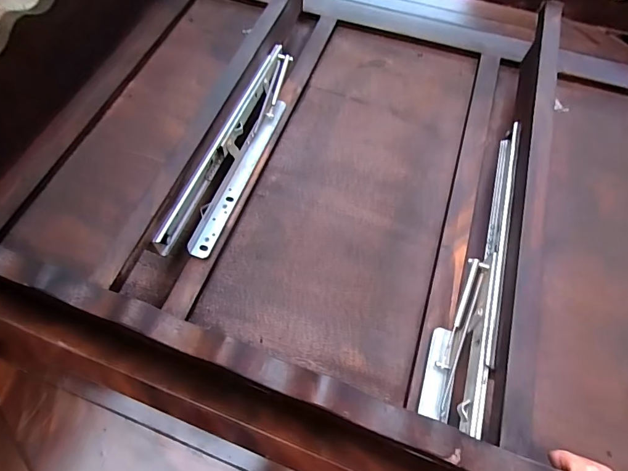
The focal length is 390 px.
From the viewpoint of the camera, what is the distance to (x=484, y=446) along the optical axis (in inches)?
14.96

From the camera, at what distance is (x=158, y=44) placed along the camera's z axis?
0.862 m

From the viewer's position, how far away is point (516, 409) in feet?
1.389

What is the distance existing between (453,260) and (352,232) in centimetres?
16.8

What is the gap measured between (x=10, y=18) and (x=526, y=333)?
2.909 ft

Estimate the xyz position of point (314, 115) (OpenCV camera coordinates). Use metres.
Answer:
(-0.001, -0.243, 0.786)

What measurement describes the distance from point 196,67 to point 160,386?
2.295ft

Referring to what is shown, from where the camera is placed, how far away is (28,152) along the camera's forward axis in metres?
0.648

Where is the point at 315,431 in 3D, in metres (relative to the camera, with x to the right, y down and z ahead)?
(0.000, 0.195, 0.385)

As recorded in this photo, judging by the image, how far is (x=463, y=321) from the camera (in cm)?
54.1

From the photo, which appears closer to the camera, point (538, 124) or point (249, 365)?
point (249, 365)

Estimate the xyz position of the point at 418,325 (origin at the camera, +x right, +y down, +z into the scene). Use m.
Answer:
(0.154, 0.136, 0.596)

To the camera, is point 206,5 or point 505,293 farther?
point 206,5

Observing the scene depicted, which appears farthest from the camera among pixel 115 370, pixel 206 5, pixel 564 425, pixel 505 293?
pixel 206 5

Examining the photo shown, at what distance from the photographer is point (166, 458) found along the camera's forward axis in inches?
18.57

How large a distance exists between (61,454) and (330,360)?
0.371 m

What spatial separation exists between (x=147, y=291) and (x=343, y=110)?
51.6 cm

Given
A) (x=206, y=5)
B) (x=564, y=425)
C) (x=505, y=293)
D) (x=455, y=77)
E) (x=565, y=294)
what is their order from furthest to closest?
(x=206, y=5)
(x=455, y=77)
(x=565, y=294)
(x=564, y=425)
(x=505, y=293)

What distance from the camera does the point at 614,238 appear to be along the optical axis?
0.704 m

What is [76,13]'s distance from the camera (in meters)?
0.699

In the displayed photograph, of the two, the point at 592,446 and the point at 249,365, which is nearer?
the point at 249,365

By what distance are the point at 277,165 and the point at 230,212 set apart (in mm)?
142

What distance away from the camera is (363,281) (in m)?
0.627
